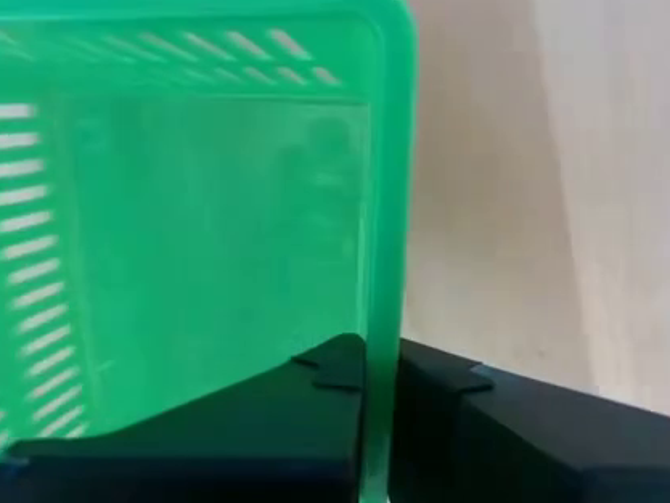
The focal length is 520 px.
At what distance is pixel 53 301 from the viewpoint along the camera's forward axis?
166 millimetres

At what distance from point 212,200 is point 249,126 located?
2.5 centimetres

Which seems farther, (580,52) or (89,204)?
(89,204)

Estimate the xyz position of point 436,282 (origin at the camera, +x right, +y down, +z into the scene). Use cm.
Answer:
(3.0, 0.9, 15.8)

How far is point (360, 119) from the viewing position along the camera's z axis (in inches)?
5.60

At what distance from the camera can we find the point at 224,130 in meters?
0.148

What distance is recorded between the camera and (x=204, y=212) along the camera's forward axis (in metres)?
0.157

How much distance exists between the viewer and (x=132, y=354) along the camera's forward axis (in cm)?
17.4

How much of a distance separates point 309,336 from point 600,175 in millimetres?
95

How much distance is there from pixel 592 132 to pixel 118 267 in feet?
0.475

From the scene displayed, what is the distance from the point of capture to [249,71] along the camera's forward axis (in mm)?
134

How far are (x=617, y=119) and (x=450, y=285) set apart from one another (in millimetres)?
62

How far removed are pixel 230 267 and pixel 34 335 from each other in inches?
2.66

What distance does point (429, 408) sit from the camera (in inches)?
2.70

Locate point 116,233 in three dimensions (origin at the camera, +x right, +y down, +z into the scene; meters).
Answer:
(-0.070, -0.006, 0.163)

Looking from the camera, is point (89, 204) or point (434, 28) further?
point (89, 204)

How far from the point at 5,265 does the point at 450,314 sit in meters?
0.136

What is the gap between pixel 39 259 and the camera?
6.33 inches

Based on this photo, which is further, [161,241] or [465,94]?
[161,241]

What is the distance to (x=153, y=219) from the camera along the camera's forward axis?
16.0cm

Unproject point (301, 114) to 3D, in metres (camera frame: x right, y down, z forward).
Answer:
(-0.009, -0.037, 0.144)
